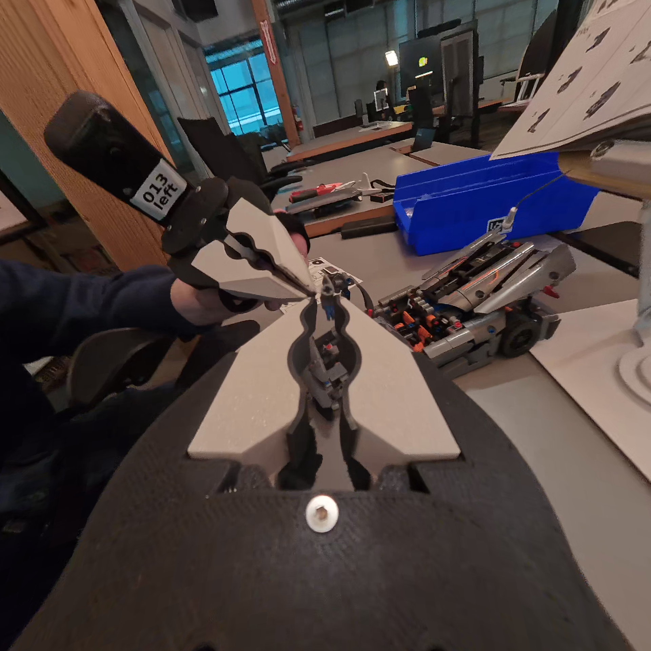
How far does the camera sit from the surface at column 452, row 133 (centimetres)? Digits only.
459.3
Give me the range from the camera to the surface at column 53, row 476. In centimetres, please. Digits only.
30.3
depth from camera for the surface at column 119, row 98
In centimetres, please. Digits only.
52.4
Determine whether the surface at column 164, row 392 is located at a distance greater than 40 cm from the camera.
yes
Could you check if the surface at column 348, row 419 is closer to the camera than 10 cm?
yes
